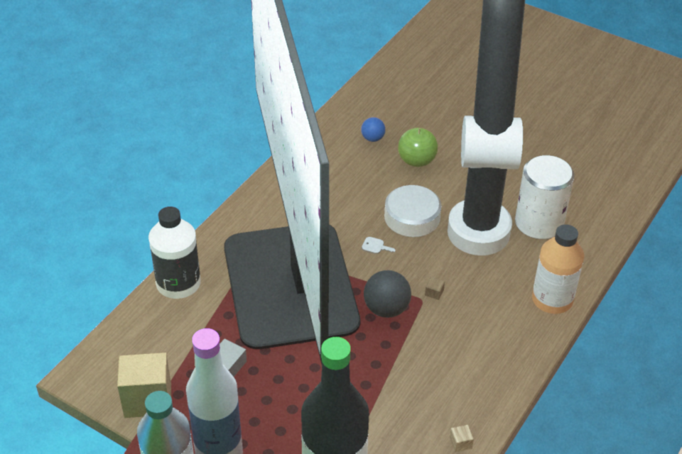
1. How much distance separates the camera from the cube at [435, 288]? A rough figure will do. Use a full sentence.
The distance from the camera to the cube at [435, 288] is 1.6 meters.
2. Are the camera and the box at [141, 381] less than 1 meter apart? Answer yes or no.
No.
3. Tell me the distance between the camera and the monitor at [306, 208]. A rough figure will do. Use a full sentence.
Measured from the camera, the monitor at [306, 208] is 1.3 meters away.
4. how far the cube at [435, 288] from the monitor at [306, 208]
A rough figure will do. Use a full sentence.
A string stretched from the cube at [435, 288] to the monitor at [306, 208] would measure 0.4 meters.
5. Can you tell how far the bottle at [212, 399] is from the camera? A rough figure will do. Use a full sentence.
From where the picture was taken, the bottle at [212, 399] is about 1.3 meters away.
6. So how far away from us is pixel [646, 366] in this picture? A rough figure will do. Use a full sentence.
Pixel [646, 366] is at a depth of 2.6 meters.
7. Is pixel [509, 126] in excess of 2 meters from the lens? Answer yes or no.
No.
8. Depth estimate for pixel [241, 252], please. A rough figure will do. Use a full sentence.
Pixel [241, 252] is at a depth of 1.7 meters.
